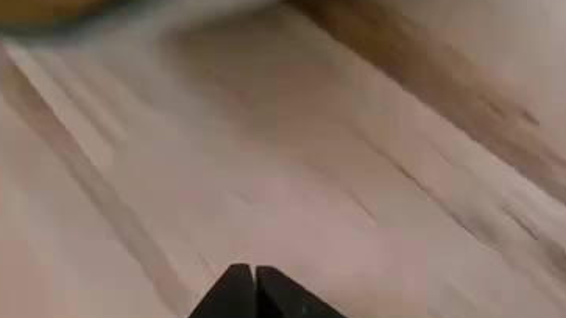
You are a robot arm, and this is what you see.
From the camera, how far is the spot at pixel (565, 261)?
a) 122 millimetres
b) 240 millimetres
a
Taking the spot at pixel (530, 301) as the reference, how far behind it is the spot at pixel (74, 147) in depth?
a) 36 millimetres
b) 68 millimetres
b
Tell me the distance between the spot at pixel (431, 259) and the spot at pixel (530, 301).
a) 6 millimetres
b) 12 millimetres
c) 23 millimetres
c
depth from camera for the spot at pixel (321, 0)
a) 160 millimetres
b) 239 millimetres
a
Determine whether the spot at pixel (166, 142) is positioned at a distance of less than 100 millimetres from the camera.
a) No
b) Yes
a
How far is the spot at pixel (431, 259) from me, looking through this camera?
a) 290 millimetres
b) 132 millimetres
b
